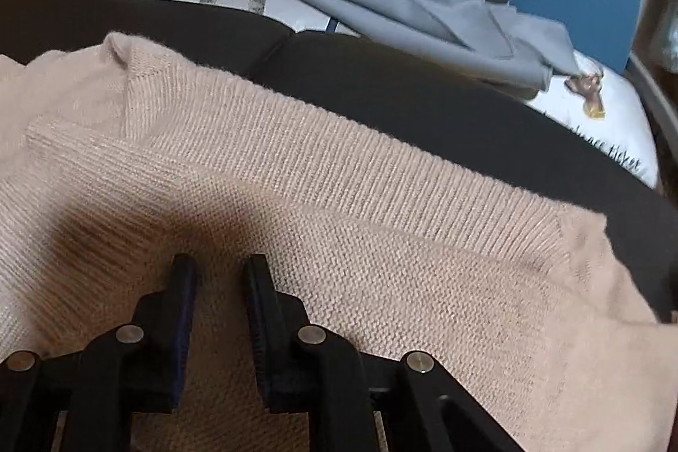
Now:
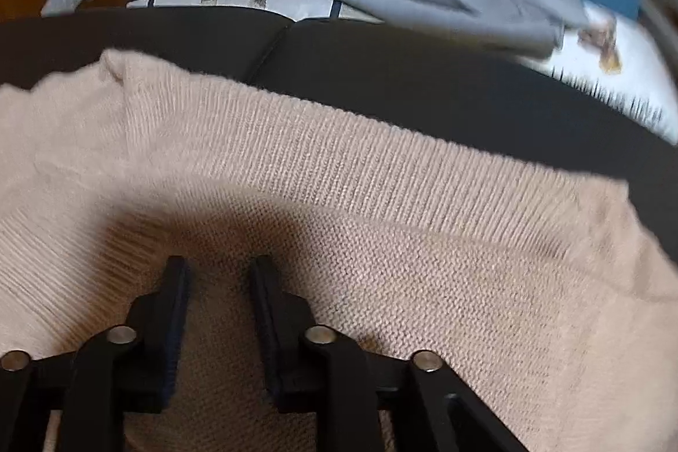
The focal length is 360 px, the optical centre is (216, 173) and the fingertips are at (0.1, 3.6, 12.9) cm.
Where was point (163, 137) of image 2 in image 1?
[164, 124]
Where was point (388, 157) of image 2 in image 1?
[388, 167]
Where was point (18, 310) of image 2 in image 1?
out of view
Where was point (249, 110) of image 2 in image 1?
[255, 107]
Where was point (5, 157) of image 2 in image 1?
out of view
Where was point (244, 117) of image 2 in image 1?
[249, 113]
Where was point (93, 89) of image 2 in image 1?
[92, 70]
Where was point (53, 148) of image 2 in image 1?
[47, 123]
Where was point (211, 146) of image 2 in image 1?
[214, 138]
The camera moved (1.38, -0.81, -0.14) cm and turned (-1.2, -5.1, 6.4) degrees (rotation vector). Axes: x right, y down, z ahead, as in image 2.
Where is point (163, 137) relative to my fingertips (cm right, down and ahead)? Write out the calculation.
Match in image 1: (164, 124)
Lens distortion: small
Without the rotation = (164, 124) rotated by (1.2, 5.1, -6.4) degrees = (191, 121)
Parallax in x = 191 - 163 = 28 px
Pixels from centre = 191 - 216 = -25 px
Depth = (focal length · move right - pixels from centre · move ahead) / parallax = (360 · 1.38 - (-25) · (-0.14)) / 28 = (496.8 - 3.5) / 28 = 493.3 / 28 = 17.6 cm
Right of the camera = (x - centre x) · depth / focal length = (163 - 216) · 17.6 / 360 = -2.6 cm
Down from the camera = (y - centre y) · depth / focal length = (137 - 173) · 17.6 / 360 = -1.8 cm
From the fingertips = (right, down, depth) - fingertips = (-2.6, -1.8, 17.6) - (0.1, 3.6, 12.9) = (-2.7, -5.4, 4.7) cm
Would the fingertips close on that exact spot? no
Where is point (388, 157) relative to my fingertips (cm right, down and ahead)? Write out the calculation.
Match in image 1: (388, 167)
Lens distortion: significant, but it mostly cancels in the depth
Without the rotation = (388, 167) rotated by (1.2, 5.1, -6.4) degrees = (427, 137)
Parallax in x = 427 - 388 = 39 px
Pixels from centre = 427 - 216 = 211 px
Depth = (focal length · move right - pixels from centre · move ahead) / parallax = (360 · 1.38 - 211 · (-0.14)) / 39 = (496.8 - (-29.54)) / 39 = 526.34 / 39 = 13.5 cm
Right of the camera ≈ 7.0 cm
Down from the camera ≈ -0.7 cm
From the fingertips = (right, down, depth) - fingertips = (7.0, -0.7, 13.5) - (0.1, 3.6, 12.9) = (6.9, -4.3, 0.6) cm
Would the fingertips close on that exact spot? no
